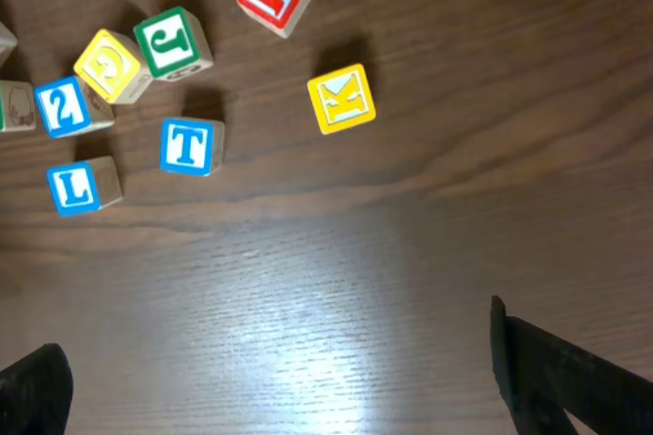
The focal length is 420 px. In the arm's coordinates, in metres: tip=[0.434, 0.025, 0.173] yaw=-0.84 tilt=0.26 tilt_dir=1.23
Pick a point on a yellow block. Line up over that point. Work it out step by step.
Yellow block: at (109, 66)
Going straight down, the gripper lands at: (305, 211)
Error right in the picture ≈ -0.110 m
Error up in the picture ≈ 0.088 m
Picture right, in the arm's axes = (cos(yaw), sin(yaw)) = (cos(-0.84), sin(-0.84)) = (0.667, -0.745)
Picture up, in the arm's axes = (-sin(yaw), cos(yaw)) = (0.745, 0.667)
Move = error right × picture right + error up × picture up = -0.110 × (0.667, -0.745) + 0.088 × (0.745, 0.667) = (-0.008, 0.141) m
New position = tip + move = (0.434, 0.025) + (-0.008, 0.141) = (0.426, 0.166) m
Distance to move = √((-0.008)² + 0.141²) = 0.141 m
Lined up already (within 0.02 m)? 0.141 ≥ 0.02, so no
